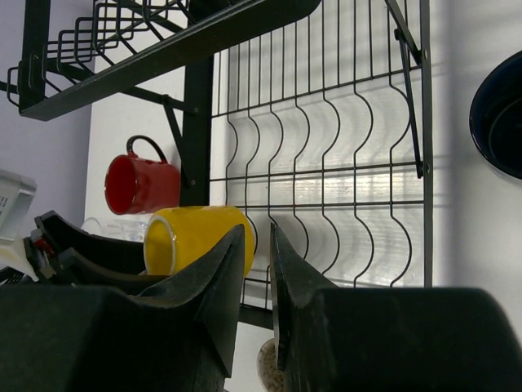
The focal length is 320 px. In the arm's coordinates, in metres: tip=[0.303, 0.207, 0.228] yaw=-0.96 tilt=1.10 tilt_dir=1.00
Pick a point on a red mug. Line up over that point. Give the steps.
Red mug: at (140, 185)
Where the gripper would land: (395, 229)
Gap right in the image ~ -0.320 m
Gap up in the image ~ 0.058 m
Image right, in the arm's axes = (cos(yaw), sin(yaw)) = (cos(-0.96), sin(-0.96)) = (0.574, -0.819)
Image up, in the arm's axes = (-sin(yaw), cos(yaw)) = (0.819, 0.574)
Move = gap right * image right + gap up * image up = -0.320 * (0.574, -0.819) + 0.058 * (0.819, 0.574) = (-0.136, 0.295) m
Target = tip + move = (0.303, 0.207) + (-0.136, 0.295) = (0.167, 0.502) m
Length of the move = sqrt((-0.136)**2 + 0.295**2) = 0.325 m
Lined up already (within 0.02 m)? 0.325 >= 0.02, so no
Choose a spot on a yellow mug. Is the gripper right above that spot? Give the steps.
Yellow mug: at (182, 233)
Where the gripper would land: (395, 229)
Gap right in the image ~ -0.143 m
Gap up in the image ~ -0.004 m
Image right, in the arm's axes = (cos(yaw), sin(yaw)) = (cos(-0.96), sin(-0.96)) = (0.574, -0.819)
Image up, in the arm's axes = (-sin(yaw), cos(yaw)) = (0.819, 0.574)
Move = gap right * image right + gap up * image up = -0.143 * (0.574, -0.819) + (-0.004) * (0.819, 0.574) = (-0.085, 0.115) m
Target = tip + move = (0.303, 0.207) + (-0.085, 0.115) = (0.218, 0.322) m
Length of the move = sqrt((-0.085)**2 + 0.115**2) = 0.143 m
Lined up (within 0.02 m)? 0.143 >= 0.02, so no
